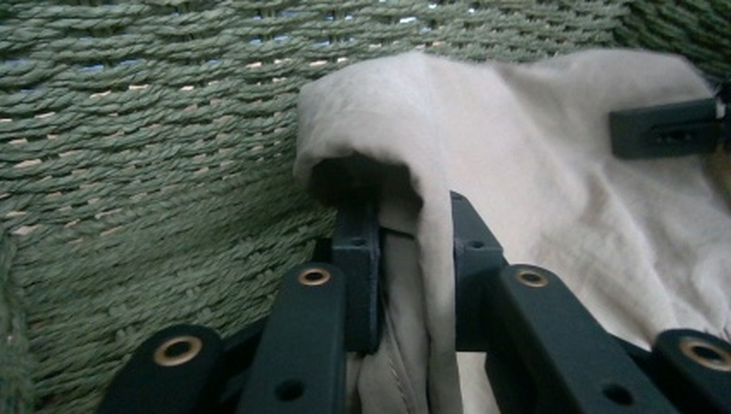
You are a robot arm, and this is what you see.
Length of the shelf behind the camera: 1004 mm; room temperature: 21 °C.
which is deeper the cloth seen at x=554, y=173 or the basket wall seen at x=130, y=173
the cloth
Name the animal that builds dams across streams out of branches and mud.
The beaver
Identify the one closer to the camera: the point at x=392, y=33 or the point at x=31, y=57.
the point at x=31, y=57
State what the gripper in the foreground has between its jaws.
A fold of the pale fabric is between the gripper's jaws.
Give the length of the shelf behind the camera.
The shelf behind the camera is 1004 mm long.
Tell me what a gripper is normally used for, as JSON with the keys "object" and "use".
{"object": "gripper", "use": "grasping and holding things"}
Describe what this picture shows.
A dark gripper pinches a pale, off-white piece of fabric in front of a green woven surface, with part of another dark gripper-like piece at the right.
